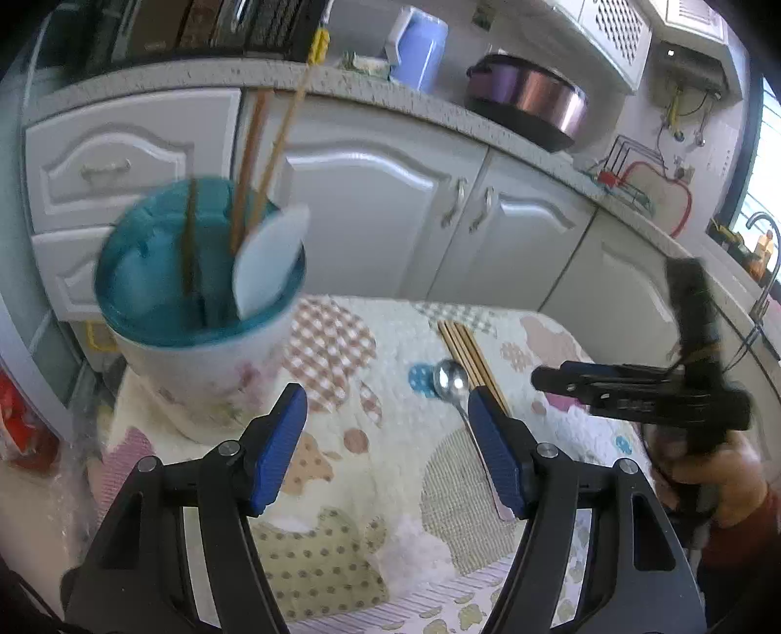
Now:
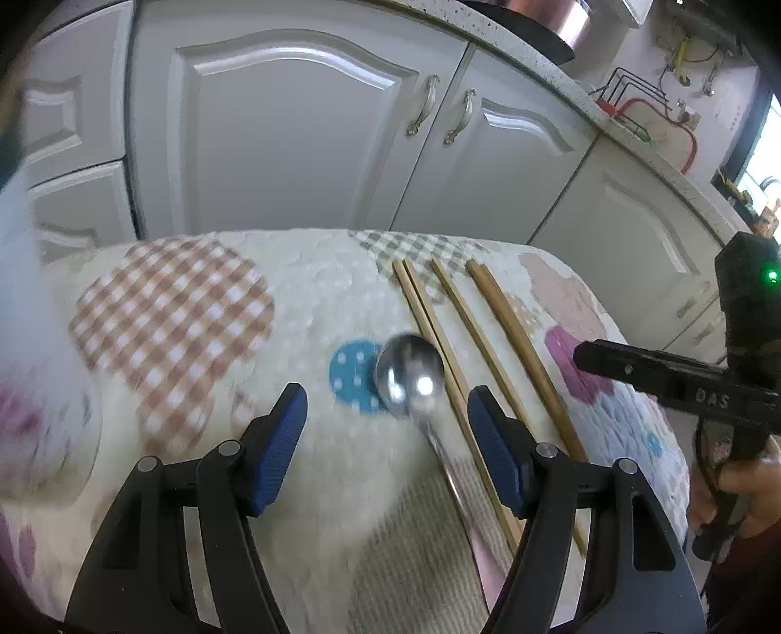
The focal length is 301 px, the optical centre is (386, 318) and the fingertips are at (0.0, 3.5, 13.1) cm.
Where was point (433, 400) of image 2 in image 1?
[462, 391]
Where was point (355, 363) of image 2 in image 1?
[421, 374]
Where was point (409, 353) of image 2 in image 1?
[449, 368]
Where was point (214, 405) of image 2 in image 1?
[350, 388]
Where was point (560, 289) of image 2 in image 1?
[550, 341]
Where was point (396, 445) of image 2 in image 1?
[444, 413]
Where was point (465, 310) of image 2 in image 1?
[479, 354]
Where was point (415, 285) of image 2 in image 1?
[451, 336]
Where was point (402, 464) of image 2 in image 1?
[447, 423]
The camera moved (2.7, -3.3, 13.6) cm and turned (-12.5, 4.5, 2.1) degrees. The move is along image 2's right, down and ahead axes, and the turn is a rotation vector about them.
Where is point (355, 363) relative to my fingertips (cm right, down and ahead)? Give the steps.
Same point in image 1: (421, 374)
Lens distortion: small
With the camera's turn undone = (421, 374) rotated by (12.5, -4.5, -2.1) degrees = (398, 307)
Shift in y = 307 - 363 = -56 px
Pixels from centre = 307 - 318 = -11 px
Depth = (focal length × move down - pixels from centre × move ahead) / shift = (301 × (-3.3) - (-11) × 13.6) / (-56) = (-993.3 - (-149.6)) / (-56) = -843.7 / (-56) = 15.1 cm
Right of the camera = (x - centre x) × depth / focal length = (355 - 386) × 15.1 / 301 = -1.6 cm
Down from the camera = (y - centre y) × depth / focal length = (363 - 318) × 15.1 / 301 = 2.3 cm
Offset = (right, down, depth) - fingertips = (-1.6, 2.3, 15.1) - (0.0, 3.5, 13.1) = (-1.6, -1.2, 2.0) cm
Is that point where the fingertips would close? no
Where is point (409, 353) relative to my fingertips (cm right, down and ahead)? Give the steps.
Same point in image 1: (449, 368)
Lens distortion: small
With the camera's turn undone = (449, 368) rotated by (12.5, -4.5, -2.1) degrees = (425, 300)
Shift in y = 300 - 353 = -53 px
Pixels from centre = 300 - 318 = -18 px
Depth = (focal length × move down - pixels from centre × move ahead) / shift = (301 × (-3.3) - (-18) × 13.6) / (-53) = (-993.3 - (-244.8)) / (-53) = -748.5 / (-53) = 14.1 cm
Right of the camera = (x - centre x) × depth / focal length = (409 - 386) × 14.1 / 301 = 1.1 cm
Down from the camera = (y - centre y) × depth / focal length = (353 - 318) × 14.1 / 301 = 1.6 cm
Offset = (right, down, depth) - fingertips = (1.1, 1.6, 14.1) - (0.0, 3.5, 13.1) = (1.1, -1.9, 1.0) cm
Is that point where the fingertips would close? maybe
